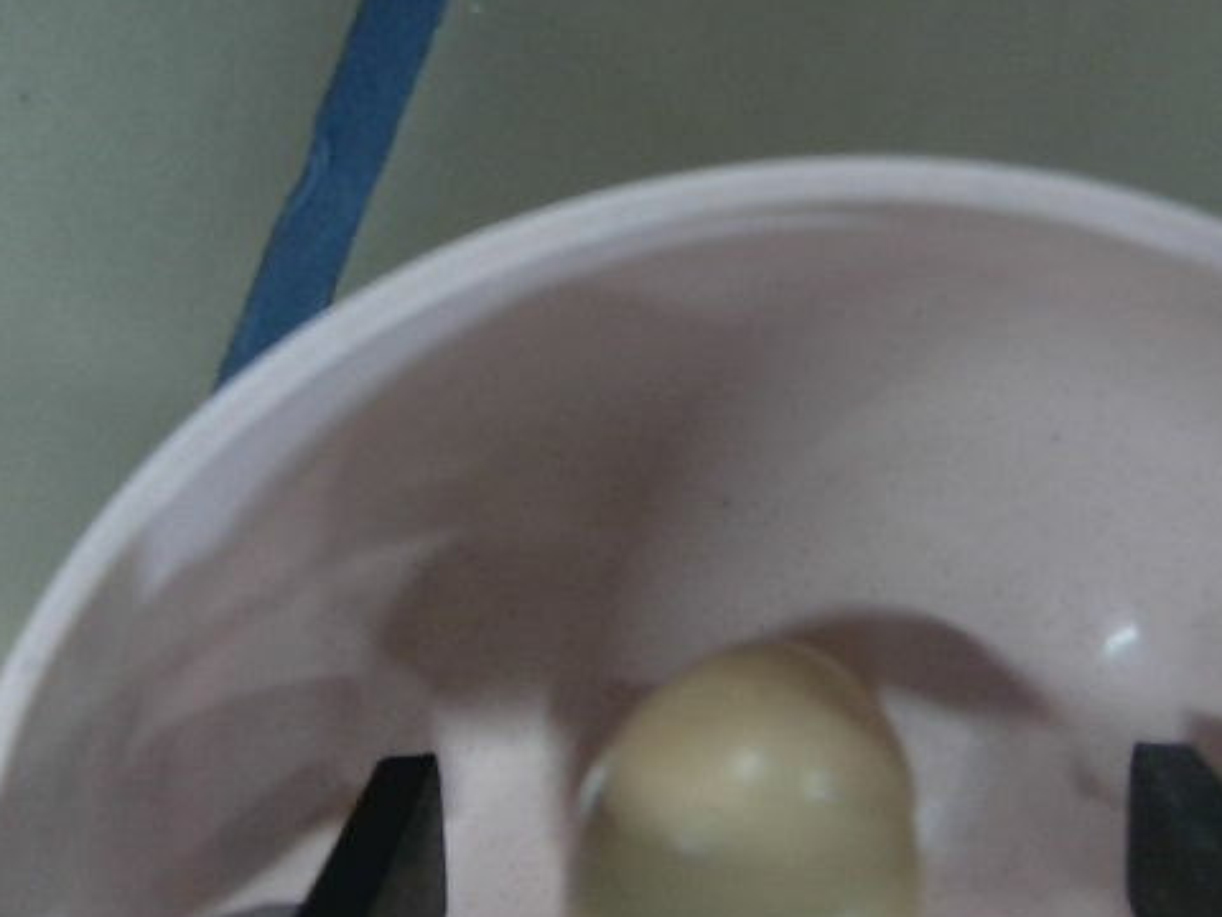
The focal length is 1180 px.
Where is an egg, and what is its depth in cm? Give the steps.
Location: (747, 806)
Endpoints: (584, 806), (912, 806)
Size in the image = 912 − 584 = 328 px
True size ≈ 4.2 cm
Distance from the camera = focal length × true size / size in the image = 1180 × 4.2 / 328 = 15.1 cm
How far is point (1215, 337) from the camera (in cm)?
15.1
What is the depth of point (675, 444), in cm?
15.0
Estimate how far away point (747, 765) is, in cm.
14.5
